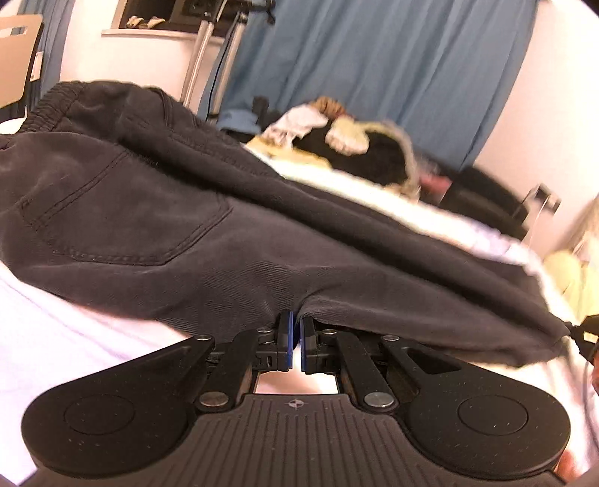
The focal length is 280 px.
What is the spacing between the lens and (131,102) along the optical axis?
0.247m

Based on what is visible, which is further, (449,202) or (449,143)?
(449,143)

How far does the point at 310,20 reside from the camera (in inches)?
39.97

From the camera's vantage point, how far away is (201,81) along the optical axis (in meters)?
1.032

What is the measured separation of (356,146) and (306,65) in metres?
0.565

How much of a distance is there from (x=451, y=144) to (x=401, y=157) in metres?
0.731

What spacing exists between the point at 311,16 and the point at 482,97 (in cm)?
115.5

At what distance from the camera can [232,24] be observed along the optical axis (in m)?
0.808

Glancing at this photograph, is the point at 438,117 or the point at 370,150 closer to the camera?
the point at 370,150

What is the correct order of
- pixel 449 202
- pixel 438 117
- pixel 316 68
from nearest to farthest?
pixel 449 202, pixel 316 68, pixel 438 117

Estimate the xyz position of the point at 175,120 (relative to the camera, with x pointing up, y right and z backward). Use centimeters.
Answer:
(13.8, -12.6, -26.0)

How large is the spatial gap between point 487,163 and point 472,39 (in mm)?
835

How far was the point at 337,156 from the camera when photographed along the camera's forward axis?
1.019m

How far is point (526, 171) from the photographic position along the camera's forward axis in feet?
3.879

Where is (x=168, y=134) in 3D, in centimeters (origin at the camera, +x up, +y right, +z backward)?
(11.8, -12.8, -25.2)

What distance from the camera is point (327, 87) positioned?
1.263 m

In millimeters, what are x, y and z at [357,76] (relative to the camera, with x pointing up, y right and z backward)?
(894, 326, -1238)

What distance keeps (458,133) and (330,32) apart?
1012 millimetres

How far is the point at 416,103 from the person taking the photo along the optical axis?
131.4 cm

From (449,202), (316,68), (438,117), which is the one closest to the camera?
(449,202)

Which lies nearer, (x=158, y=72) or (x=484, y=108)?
(x=158, y=72)

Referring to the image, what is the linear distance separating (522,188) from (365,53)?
1.161 meters

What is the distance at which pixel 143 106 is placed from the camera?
251mm
